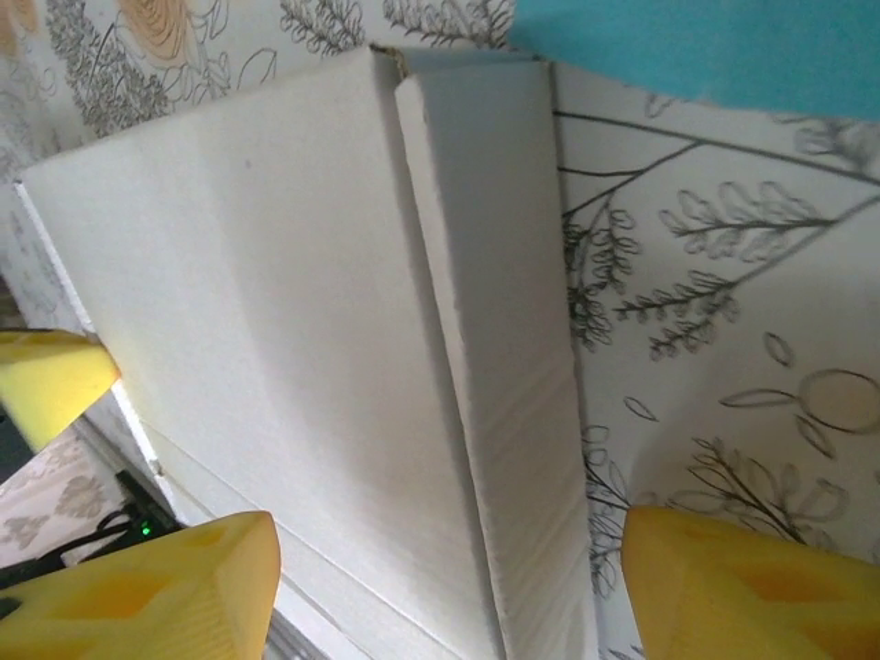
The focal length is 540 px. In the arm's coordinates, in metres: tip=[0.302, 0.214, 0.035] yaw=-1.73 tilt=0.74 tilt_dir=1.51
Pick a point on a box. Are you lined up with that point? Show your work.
Box: pixel (310, 261)
Where the gripper would land if lowered vertically: (450, 534)
Gap right in the image ≈ -0.022 m
Gap up in the image ≈ 0.047 m
Image right, in the arm's axes = (cos(yaw), sin(yaw)) = (cos(-1.73), sin(-1.73)) = (-0.159, -0.987)
Image up, in the arm's axes = (-sin(yaw), cos(yaw)) = (0.987, -0.159)
Move = gap right × image right + gap up × image up = -0.022 × (-0.159, -0.987) + 0.047 × (0.987, -0.159) = (0.050, 0.014) m
Target = tip + move = (0.302, 0.214) + (0.050, 0.014) = (0.352, 0.228) m
Distance to move = √(0.050² + 0.014²) = 0.052 m
Lined up (within 0.02 m)? 0.052 ≥ 0.02, so no
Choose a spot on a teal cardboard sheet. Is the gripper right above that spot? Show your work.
Teal cardboard sheet: pixel (784, 55)
Where the gripper would land if lowered vertically: (450, 534)
Gap right in the image ≈ 0.028 m
Gap up in the image ≈ 0.074 m
Image right, in the arm's axes = (cos(yaw), sin(yaw)) = (cos(-1.73), sin(-1.73)) = (-0.159, -0.987)
Image up, in the arm's axes = (-sin(yaw), cos(yaw)) = (0.987, -0.159)
Move = gap right × image right + gap up × image up = 0.028 × (-0.159, -0.987) + 0.074 × (0.987, -0.159) = (0.069, -0.039) m
Target = tip + move = (0.302, 0.214) + (0.069, -0.039) = (0.371, 0.175) m
Distance to move = √(0.069² + (-0.039)²) = 0.079 m
Lined up (within 0.02 m)? 0.079 ≥ 0.02, so no
